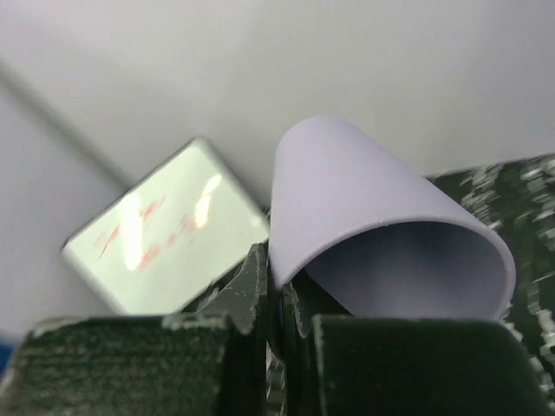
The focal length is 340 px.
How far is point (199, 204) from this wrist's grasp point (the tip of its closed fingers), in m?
0.677

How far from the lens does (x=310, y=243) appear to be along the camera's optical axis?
0.094 metres

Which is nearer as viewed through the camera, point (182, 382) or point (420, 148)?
point (182, 382)

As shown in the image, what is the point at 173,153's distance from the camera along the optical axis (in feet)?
2.656

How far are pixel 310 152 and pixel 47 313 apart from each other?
0.836 metres

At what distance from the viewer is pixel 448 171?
72.5 cm

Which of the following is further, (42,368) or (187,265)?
(187,265)

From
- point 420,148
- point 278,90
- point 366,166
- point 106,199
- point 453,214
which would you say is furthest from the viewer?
point 106,199

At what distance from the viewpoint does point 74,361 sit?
0.103 ft

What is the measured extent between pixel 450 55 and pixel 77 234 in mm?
839

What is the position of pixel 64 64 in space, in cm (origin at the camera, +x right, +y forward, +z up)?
(-45.0, 69.9, 30.7)

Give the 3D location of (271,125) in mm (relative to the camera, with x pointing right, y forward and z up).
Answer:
(-20, 730, 186)

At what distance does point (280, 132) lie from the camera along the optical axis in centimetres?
74.1

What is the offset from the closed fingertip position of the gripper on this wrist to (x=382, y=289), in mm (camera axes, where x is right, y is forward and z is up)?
(49, 9, -17)

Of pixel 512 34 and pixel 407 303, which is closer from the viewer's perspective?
pixel 407 303

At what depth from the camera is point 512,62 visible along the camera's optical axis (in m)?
0.542

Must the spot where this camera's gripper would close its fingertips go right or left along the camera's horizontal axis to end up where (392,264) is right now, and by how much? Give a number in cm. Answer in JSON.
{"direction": "right", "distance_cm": 5.5}

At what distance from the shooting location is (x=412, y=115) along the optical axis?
0.650 m

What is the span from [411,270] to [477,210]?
573 millimetres

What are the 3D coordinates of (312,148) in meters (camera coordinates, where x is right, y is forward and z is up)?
(0.014, 0.148, 0.027)

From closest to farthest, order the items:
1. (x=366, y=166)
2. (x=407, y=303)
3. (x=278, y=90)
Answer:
(x=366, y=166), (x=407, y=303), (x=278, y=90)

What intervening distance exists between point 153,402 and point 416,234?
0.147 meters

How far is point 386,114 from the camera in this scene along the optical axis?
0.661m

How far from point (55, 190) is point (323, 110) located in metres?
0.644

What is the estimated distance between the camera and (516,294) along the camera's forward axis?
52.1 cm

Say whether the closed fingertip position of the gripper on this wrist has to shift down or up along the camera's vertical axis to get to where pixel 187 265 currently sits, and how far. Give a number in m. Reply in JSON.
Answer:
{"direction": "down", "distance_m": 0.110}
